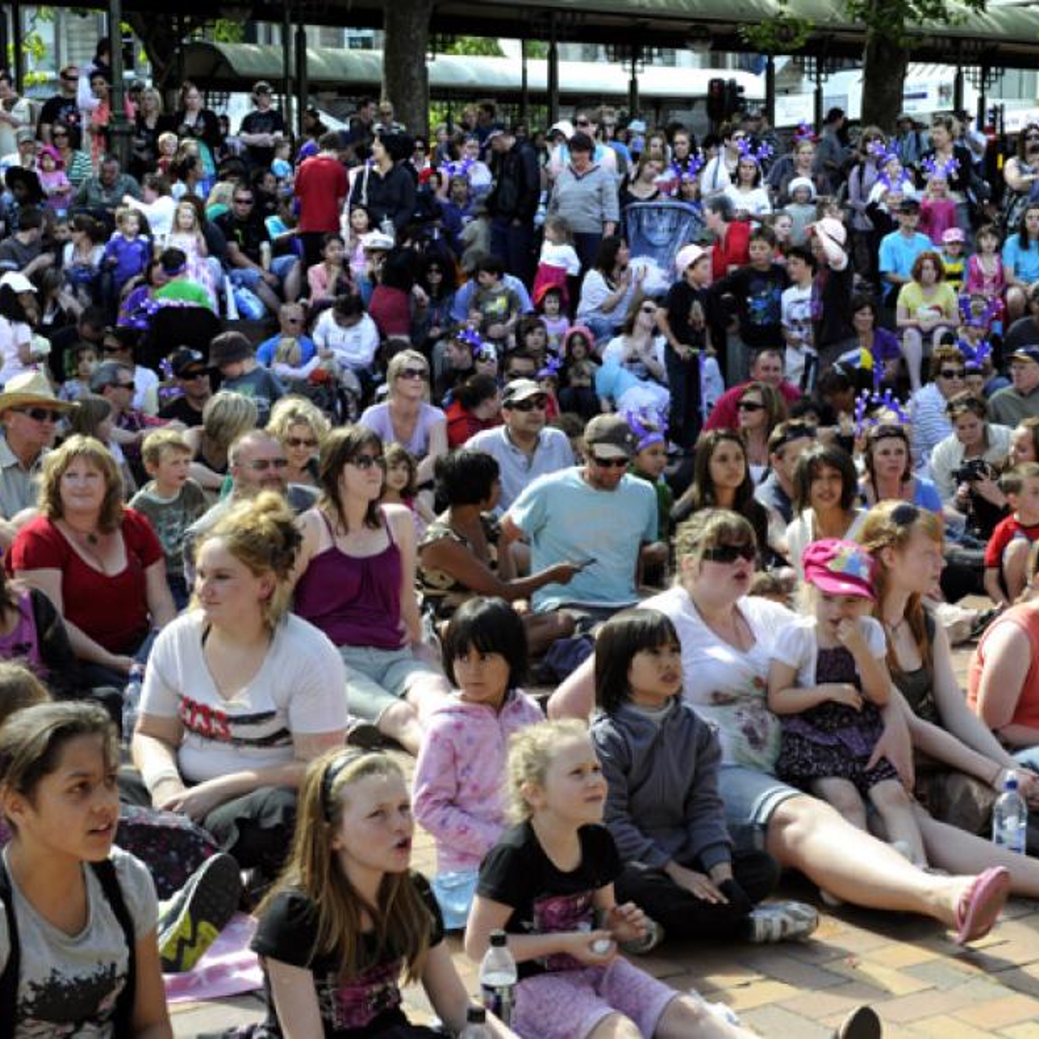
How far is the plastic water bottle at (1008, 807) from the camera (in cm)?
646.1
